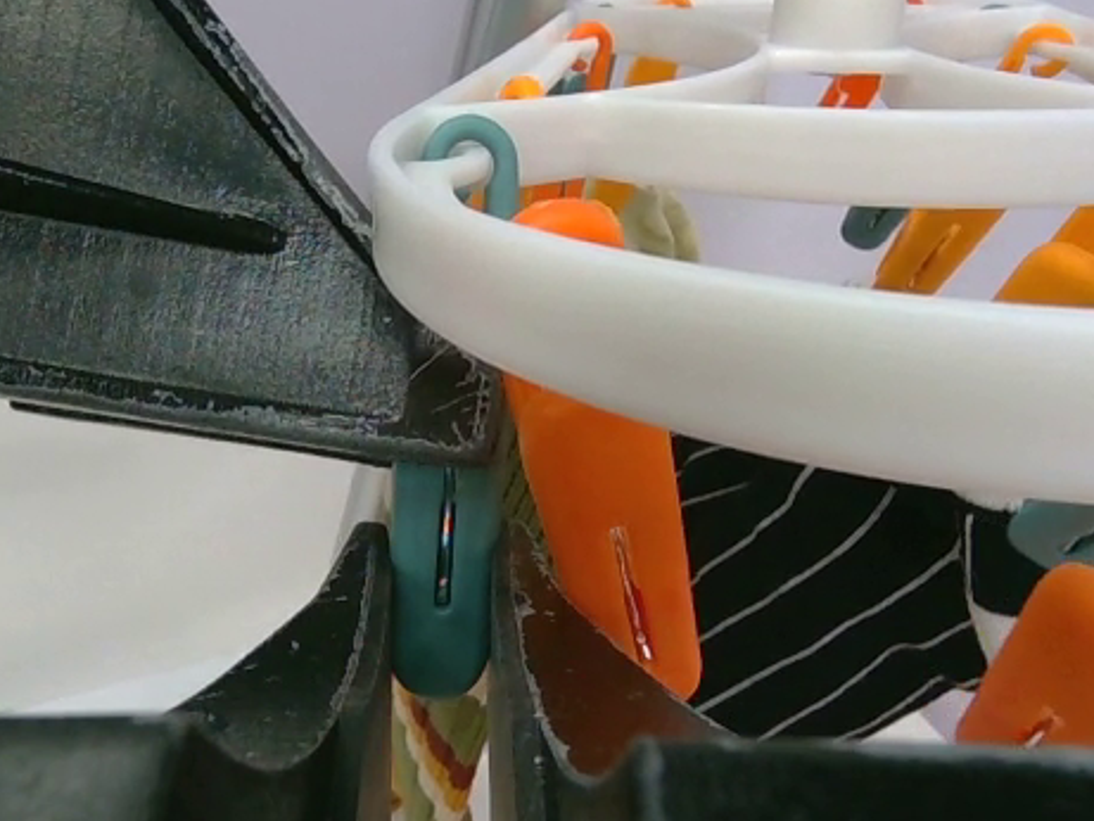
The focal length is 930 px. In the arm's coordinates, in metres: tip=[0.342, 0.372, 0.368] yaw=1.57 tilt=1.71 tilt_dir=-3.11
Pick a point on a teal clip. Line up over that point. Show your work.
Teal clip: at (442, 582)
Going straight down, the gripper lands: below the image
Error right in the image ~ -0.005 m
Error up in the image ~ -0.020 m (measured in the arm's xy plane; from this camera angle, the point appears above the landing spot)
Image right, in the arm's axes = (cos(yaw), sin(yaw)) = (cos(1.57), sin(1.57)) = (0.001, 1.000)
Image up, in the arm's axes = (-sin(yaw), cos(yaw)) = (-1.000, 0.001)
Move = error right * image right + error up * image up = -0.005 * (0.001, 1.000) + (-0.020) * (-1.000, 0.001) = (0.020, -0.005) m
New position = tip + move = (0.342, 0.372) + (0.020, -0.005) = (0.362, 0.367) m
Distance to move = sqrt(0.020**2 + (-0.005)**2) = 0.021 m
Lined up already (within 0.02 m)? 0.021 >= 0.02, so no
